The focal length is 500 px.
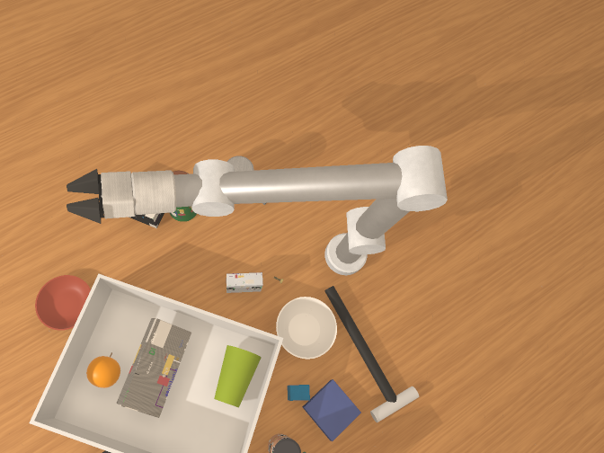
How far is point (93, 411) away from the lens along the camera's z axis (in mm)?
1020

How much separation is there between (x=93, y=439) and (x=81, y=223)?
19.08 inches

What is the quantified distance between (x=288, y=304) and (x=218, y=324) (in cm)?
16.0

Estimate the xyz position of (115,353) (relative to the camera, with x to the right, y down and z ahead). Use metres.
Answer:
(-0.406, 0.277, 1.062)

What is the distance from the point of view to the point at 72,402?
3.343 ft

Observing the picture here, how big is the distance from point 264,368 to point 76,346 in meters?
0.398

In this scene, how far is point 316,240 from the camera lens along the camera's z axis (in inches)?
47.97

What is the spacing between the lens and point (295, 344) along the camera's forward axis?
1.123m

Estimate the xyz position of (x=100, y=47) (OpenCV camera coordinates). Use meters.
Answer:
(-0.539, -0.479, 1.303)

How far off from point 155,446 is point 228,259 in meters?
0.428

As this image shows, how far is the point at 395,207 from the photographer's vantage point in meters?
0.843

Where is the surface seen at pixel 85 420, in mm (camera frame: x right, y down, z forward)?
(-449, 403, 1012)

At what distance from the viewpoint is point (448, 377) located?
115.9cm

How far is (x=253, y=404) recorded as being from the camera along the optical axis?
1.073 meters

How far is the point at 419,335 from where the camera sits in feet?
3.873

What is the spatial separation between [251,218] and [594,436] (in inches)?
36.30

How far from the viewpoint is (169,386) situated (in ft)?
3.365

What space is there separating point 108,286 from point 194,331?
21.3 centimetres
